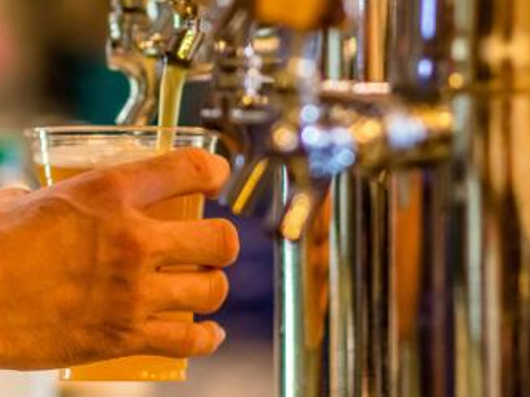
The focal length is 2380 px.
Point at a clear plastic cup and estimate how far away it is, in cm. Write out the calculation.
Location: (112, 152)
Edge pixels: (109, 129), (144, 378)
Apparent span = √((144 − 109)² + (378 − 129)²) = 251 px
Actual span ≈ 12.0 cm
Depth = focal length × actual span ÷ apparent span = 2380 × 12.0 ÷ 251 = 113.8 cm
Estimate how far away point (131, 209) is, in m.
1.054
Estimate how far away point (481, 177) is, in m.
0.945
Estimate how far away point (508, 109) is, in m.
0.942
